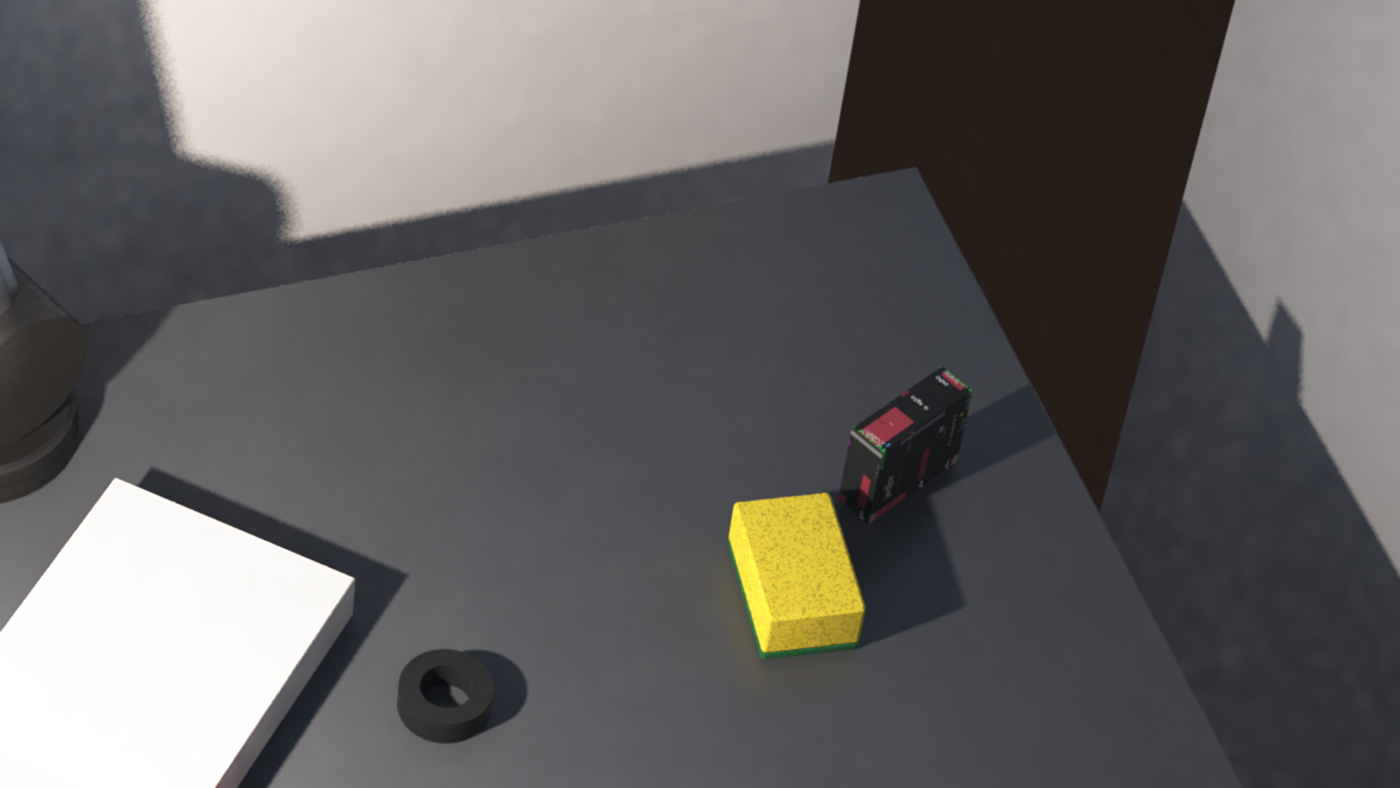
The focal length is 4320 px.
Q1. How much distance separates the camera from the box at (904, 444)?
1. 4.86 m
2. 1.49 m
3. 2.69 m
4. 0.82 m
A1. 3

Q2. Let me know the depth of the sponge at (796, 576).
1. 1.25 m
2. 2.64 m
A2. 2

Q3. Is point (163, 572) out past 1 m from the camera?
1. Yes
2. No
A3. 1

Q4. Is it the case that point (773, 536) is closer to the camera than point (834, 108)?
1. Yes
2. No
A4. 1

Q5. How far from point (773, 536) is the box at (904, 444)?
1. 0.38 m
2. 0.20 m
3. 0.05 m
4. 0.10 m
A5. 4

Q6. At what distance from the camera does point (999, 518) appear?
1. 1.28 m
2. 0.60 m
3. 2.74 m
A6. 3

Q7. Depth of point (567, 243) from the viewer?
1. 8.18 m
2. 4.84 m
3. 2.86 m
A7. 3

Q8. Compute the depth of point (573, 751) in camera coordinates.
1. 3.77 m
2. 8.06 m
3. 5.51 m
4. 2.58 m
A8. 4

